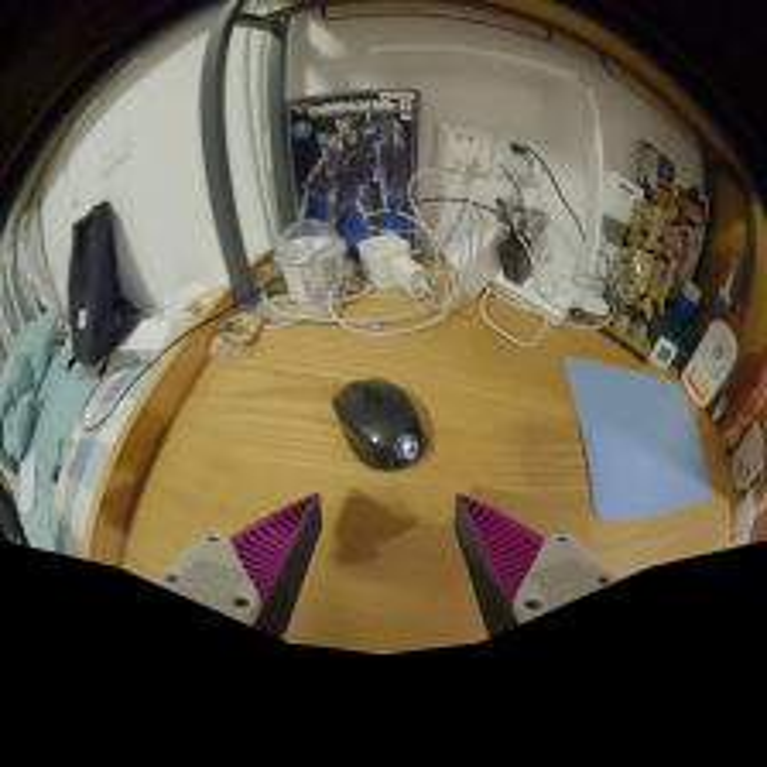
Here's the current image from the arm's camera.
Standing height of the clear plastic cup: 4.1 inches
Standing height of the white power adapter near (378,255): 2.6 inches
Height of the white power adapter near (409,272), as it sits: 1.9 inches
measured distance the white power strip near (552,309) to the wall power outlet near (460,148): 11.5 inches
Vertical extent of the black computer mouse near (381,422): 1.3 inches
